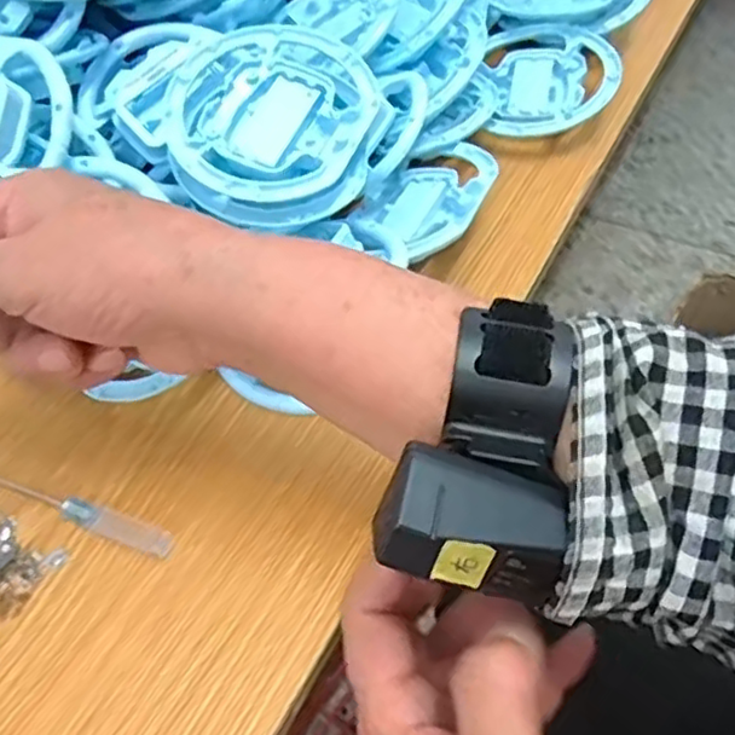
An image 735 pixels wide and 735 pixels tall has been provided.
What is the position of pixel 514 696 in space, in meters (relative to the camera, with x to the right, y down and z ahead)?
(0.041, 0.092, 0.217)

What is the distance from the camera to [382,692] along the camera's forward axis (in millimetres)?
245

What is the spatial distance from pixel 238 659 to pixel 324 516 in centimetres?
6.7

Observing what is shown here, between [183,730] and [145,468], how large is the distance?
0.117m

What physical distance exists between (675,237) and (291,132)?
1271 millimetres

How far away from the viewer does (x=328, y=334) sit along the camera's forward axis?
0.817 ft

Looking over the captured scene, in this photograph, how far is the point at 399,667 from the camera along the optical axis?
0.249m

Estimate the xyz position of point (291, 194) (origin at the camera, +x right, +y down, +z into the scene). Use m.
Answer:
(-0.036, -0.083, 0.373)

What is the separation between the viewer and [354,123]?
0.387 metres

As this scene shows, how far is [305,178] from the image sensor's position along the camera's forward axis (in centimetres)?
37.7

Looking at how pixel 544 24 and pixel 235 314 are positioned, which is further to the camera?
pixel 544 24

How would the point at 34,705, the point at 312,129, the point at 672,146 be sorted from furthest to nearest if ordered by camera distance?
1. the point at 672,146
2. the point at 312,129
3. the point at 34,705

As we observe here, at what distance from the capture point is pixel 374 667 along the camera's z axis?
0.248m

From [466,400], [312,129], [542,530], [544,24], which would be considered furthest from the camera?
[544,24]

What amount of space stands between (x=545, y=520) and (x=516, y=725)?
56 mm

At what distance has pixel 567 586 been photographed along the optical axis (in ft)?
0.715

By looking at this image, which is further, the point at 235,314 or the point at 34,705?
the point at 34,705

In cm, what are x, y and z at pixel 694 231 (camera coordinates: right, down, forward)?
(62.7, -26.1, 149.7)

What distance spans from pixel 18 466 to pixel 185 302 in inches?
6.28

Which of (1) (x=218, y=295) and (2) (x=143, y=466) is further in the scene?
(2) (x=143, y=466)

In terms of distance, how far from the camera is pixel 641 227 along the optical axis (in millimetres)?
1520

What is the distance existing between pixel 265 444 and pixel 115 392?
0.248 feet

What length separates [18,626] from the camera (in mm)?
316
